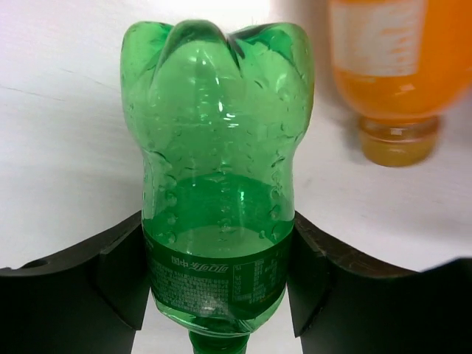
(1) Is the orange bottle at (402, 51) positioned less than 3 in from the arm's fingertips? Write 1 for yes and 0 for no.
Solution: 0
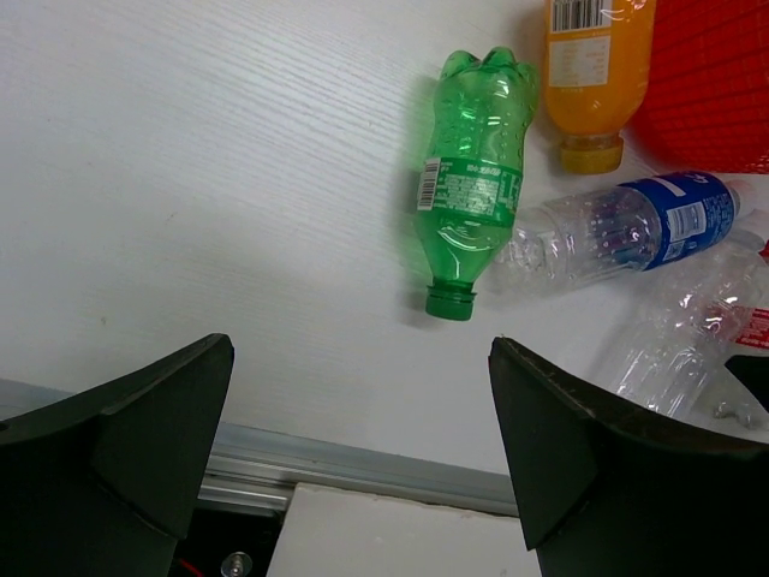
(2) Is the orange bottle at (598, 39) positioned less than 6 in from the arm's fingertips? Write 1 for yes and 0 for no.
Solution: 0
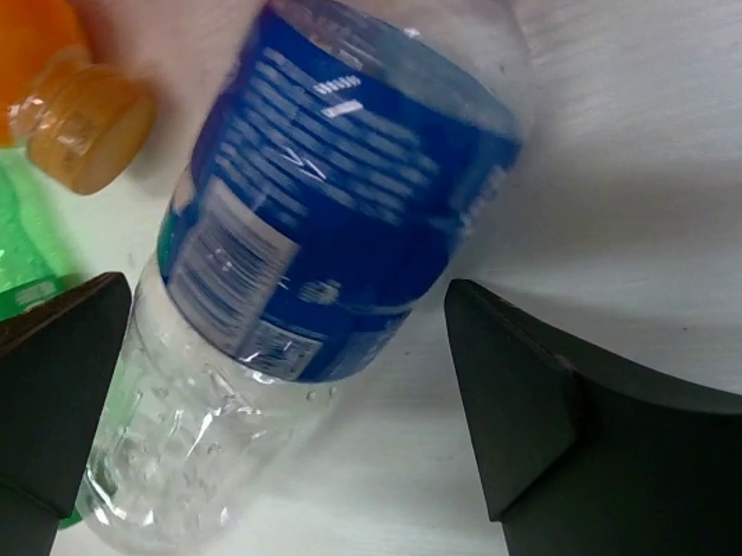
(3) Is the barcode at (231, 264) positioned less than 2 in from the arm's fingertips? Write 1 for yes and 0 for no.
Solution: 1
